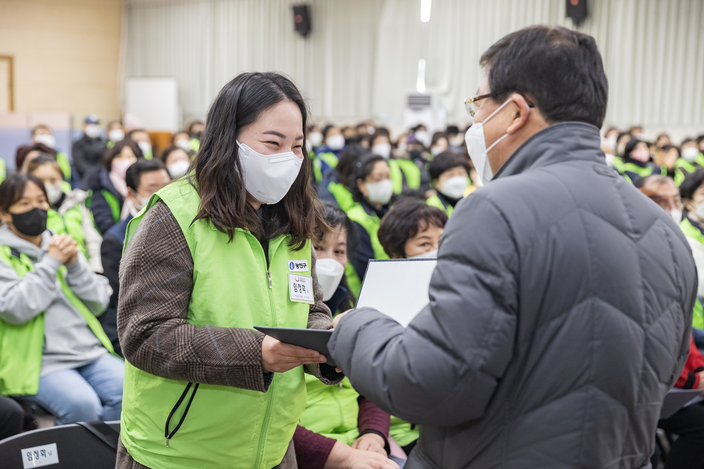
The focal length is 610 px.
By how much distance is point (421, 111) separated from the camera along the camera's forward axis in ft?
38.6

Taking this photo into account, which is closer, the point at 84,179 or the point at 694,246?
the point at 694,246

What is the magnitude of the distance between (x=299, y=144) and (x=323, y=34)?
40.4 ft

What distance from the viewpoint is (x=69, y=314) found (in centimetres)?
256

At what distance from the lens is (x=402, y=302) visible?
1.20 meters

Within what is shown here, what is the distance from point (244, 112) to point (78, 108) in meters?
14.6

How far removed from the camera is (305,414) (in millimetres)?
1996

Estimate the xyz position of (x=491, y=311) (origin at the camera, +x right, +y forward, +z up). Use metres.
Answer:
(0.20, 0.85, -0.11)

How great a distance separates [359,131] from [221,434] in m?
9.12

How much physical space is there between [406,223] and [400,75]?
33.5 feet

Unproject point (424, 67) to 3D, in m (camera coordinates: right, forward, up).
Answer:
(1.47, 12.34, 3.38)

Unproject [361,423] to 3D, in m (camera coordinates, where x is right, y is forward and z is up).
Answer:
(0.03, 2.10, -0.65)

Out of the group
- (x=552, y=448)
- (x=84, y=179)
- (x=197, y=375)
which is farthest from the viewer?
(x=84, y=179)

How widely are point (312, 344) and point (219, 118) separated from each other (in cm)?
54

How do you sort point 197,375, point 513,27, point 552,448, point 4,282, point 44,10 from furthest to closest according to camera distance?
point 44,10, point 513,27, point 4,282, point 197,375, point 552,448

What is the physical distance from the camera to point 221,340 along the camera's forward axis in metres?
1.18

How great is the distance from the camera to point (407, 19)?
1223 centimetres

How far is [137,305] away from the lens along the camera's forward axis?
3.89 ft

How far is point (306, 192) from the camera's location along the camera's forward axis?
150 centimetres

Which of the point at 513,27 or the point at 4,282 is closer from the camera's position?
the point at 4,282

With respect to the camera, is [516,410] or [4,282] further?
[4,282]

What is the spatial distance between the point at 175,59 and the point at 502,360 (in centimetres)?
1508

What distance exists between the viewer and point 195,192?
128 cm
